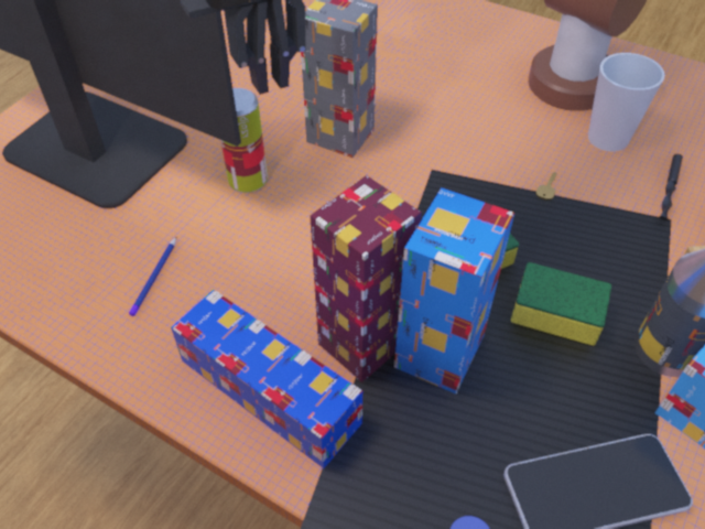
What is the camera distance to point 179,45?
0.753 metres

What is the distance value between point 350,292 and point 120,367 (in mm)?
289

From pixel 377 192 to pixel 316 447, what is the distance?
245 mm

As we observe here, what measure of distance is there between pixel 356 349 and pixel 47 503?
3.839 feet

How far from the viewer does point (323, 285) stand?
70.1 centimetres

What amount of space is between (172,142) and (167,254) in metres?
0.201

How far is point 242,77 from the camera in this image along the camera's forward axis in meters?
1.107

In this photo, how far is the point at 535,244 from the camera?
89.2cm

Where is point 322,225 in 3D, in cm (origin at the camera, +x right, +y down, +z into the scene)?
(-2.6, -3.4, 63.1)

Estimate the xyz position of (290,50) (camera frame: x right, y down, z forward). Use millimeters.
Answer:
(-52, -178, 600)

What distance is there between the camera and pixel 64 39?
84.4 centimetres

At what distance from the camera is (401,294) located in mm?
680

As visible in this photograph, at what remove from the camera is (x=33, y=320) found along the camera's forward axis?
0.819 m

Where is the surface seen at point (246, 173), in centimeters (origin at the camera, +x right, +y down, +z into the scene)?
(-13.5, -11.6, 91.7)

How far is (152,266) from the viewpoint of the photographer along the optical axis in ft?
2.854

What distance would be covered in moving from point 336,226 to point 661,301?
0.341m

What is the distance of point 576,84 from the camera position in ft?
3.393
